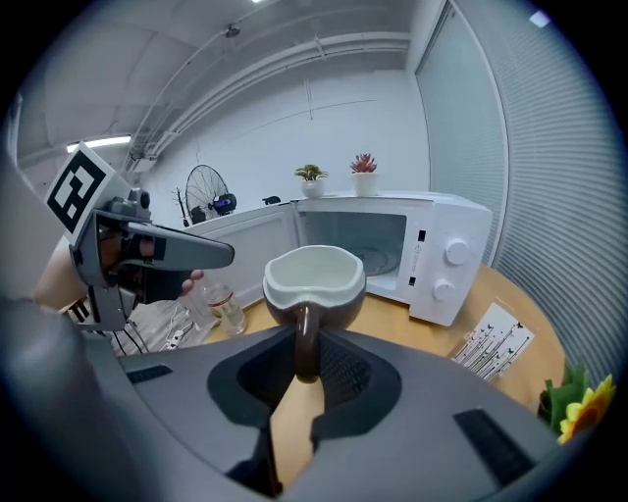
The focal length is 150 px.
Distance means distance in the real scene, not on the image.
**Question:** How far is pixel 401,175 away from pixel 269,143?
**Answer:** 1.91 meters

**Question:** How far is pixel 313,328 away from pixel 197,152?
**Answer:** 3.85 meters

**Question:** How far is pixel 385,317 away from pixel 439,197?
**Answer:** 0.28 meters

